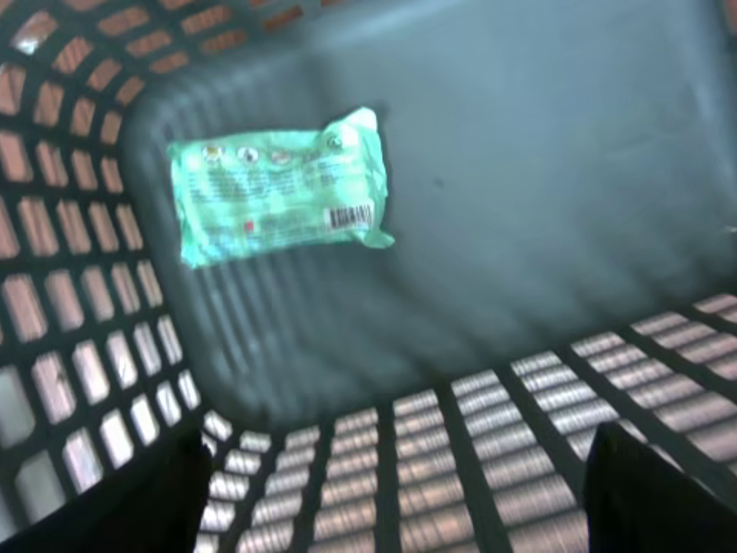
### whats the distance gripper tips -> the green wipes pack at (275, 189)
Estimated at 8.6 in.

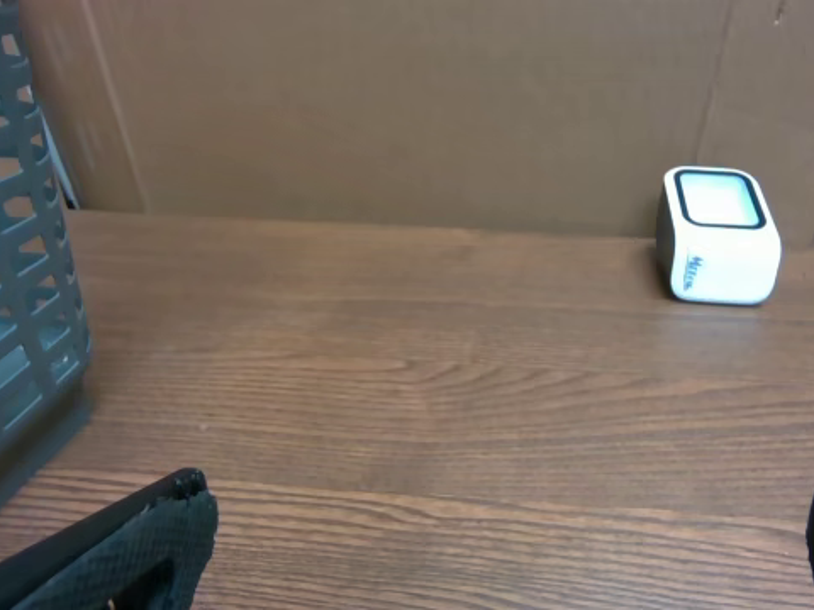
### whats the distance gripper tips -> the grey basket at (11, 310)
Estimated at 11.4 in.

